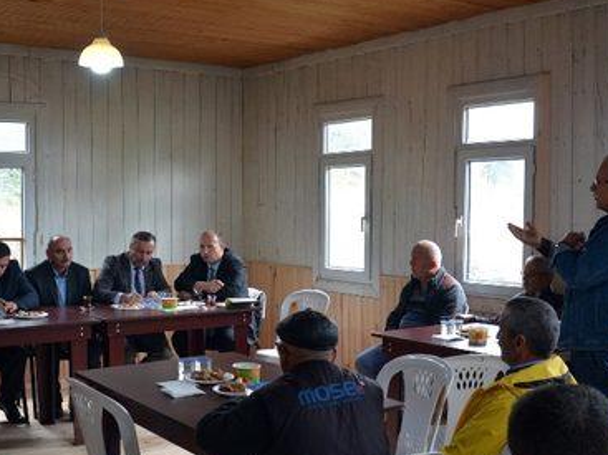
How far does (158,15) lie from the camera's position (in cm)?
577

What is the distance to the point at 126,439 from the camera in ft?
8.83

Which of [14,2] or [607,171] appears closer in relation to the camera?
[607,171]

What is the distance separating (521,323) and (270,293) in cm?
532

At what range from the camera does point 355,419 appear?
2369 millimetres

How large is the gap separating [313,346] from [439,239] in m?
3.78

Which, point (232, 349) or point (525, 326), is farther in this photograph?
point (232, 349)

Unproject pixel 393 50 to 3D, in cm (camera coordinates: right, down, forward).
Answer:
(66, -130, 644)

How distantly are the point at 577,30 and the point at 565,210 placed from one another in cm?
106

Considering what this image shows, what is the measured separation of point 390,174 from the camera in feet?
21.2

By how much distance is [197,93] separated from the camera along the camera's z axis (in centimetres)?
778

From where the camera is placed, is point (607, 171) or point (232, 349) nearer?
point (607, 171)

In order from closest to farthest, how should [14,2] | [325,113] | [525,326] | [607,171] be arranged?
[525,326]
[607,171]
[14,2]
[325,113]

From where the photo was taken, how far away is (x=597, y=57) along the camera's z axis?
16.6 feet

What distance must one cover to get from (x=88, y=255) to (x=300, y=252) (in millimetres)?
1803

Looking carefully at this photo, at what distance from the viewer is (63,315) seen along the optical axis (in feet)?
17.5

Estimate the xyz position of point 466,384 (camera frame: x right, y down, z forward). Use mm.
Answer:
(700, 679, 3692)

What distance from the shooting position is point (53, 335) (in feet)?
16.5

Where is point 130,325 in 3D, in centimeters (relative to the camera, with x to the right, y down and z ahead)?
(-109, 61, 531)

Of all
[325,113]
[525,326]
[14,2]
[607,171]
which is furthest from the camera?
[325,113]

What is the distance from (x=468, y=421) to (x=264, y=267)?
211 inches

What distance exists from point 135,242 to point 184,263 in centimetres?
158

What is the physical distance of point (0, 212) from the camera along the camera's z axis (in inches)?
269
